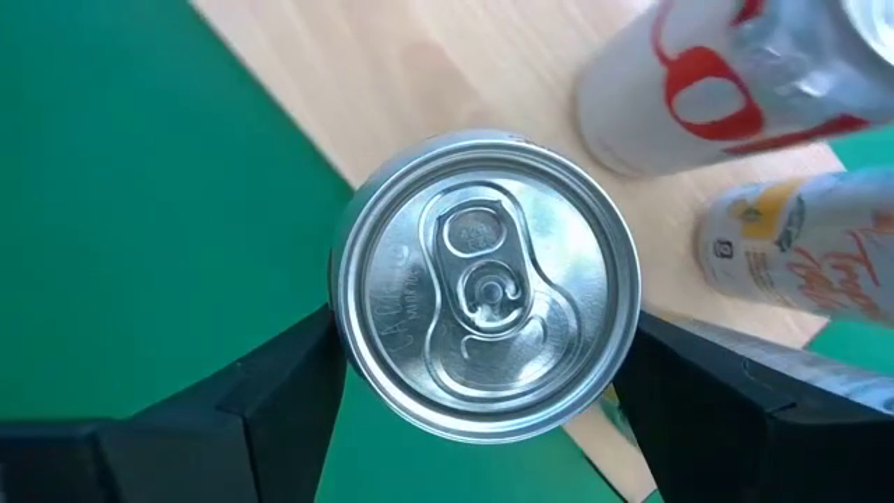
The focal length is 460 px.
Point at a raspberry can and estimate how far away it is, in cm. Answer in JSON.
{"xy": [796, 235], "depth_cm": 16.3}
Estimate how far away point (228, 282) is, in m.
0.247
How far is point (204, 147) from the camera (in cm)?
24.3
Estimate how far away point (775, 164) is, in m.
0.225
